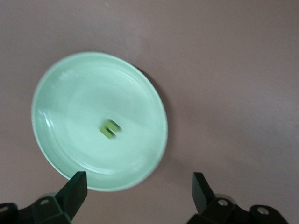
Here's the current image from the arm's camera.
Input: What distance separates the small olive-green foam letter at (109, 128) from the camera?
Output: About 270 mm.
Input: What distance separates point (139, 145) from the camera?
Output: About 269 mm.
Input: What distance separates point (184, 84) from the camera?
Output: About 248 mm.
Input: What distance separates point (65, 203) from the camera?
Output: About 114 mm.
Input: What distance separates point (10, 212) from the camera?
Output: About 95 mm.
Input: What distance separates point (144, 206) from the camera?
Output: About 299 mm.
